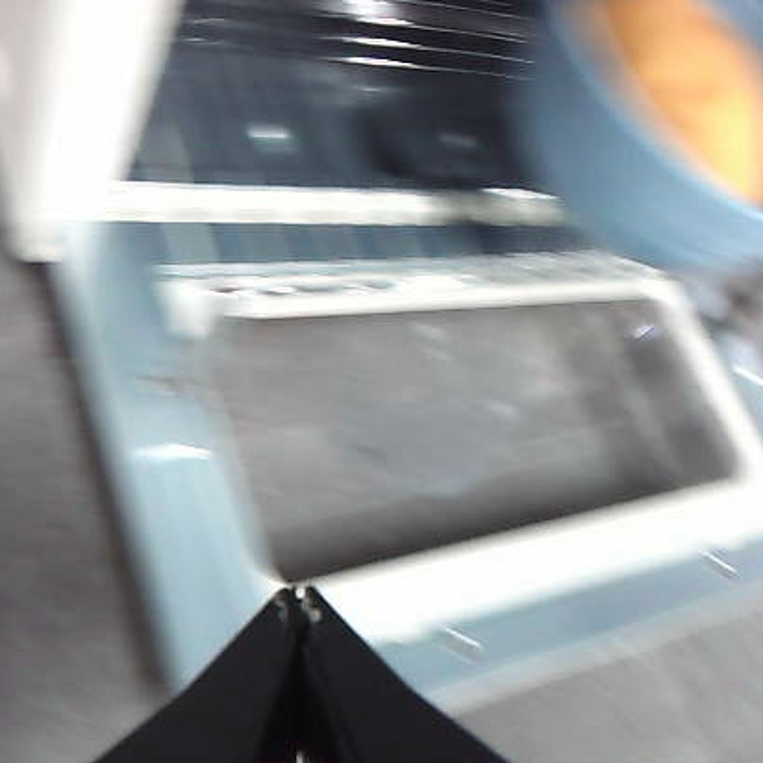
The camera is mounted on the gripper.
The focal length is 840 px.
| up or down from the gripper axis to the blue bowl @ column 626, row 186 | Up. |
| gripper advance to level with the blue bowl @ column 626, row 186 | 19 centimeters. |
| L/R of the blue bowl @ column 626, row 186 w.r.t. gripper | Right. |
